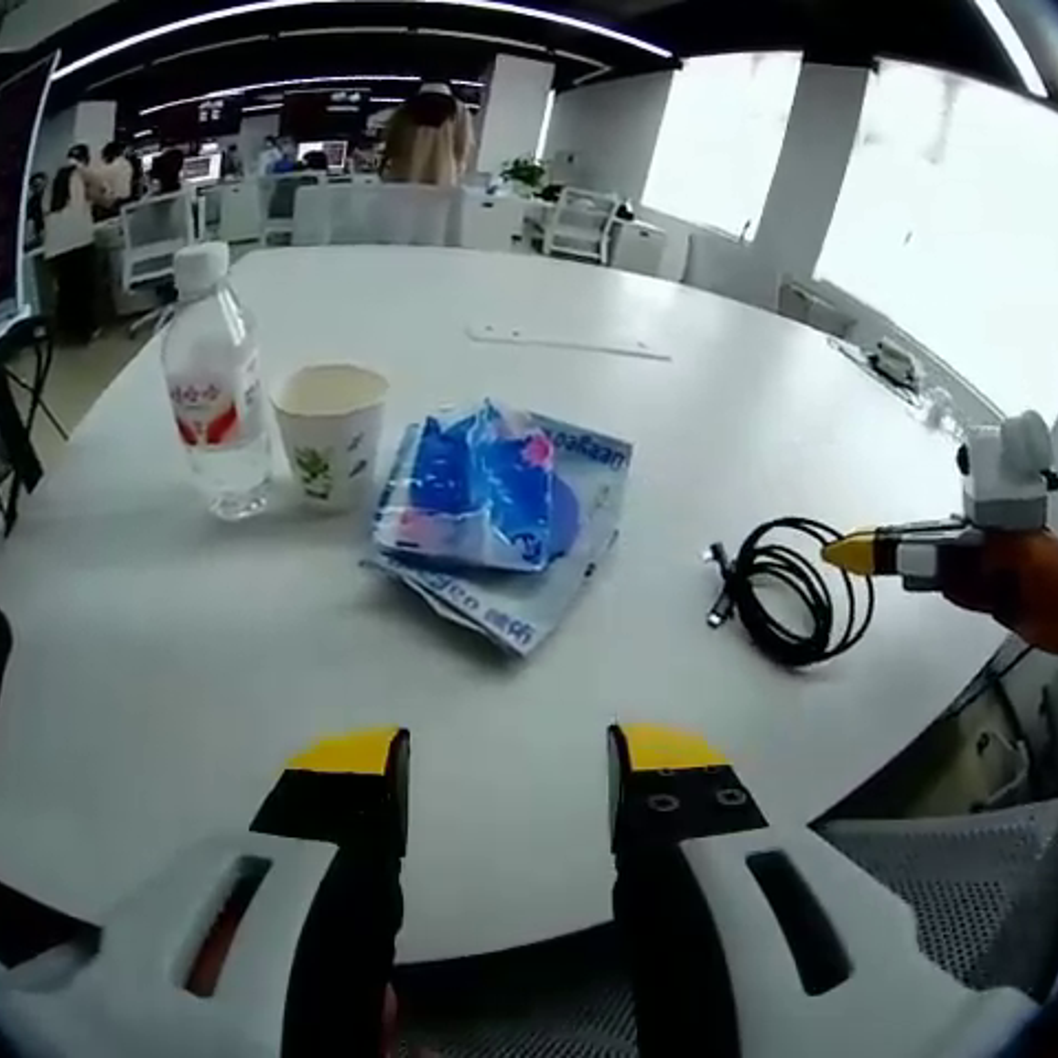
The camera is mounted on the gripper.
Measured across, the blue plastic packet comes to eleven centimetres.
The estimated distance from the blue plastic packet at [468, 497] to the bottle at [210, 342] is seventeen centimetres.
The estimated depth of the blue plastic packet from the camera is twenty-seven centimetres.
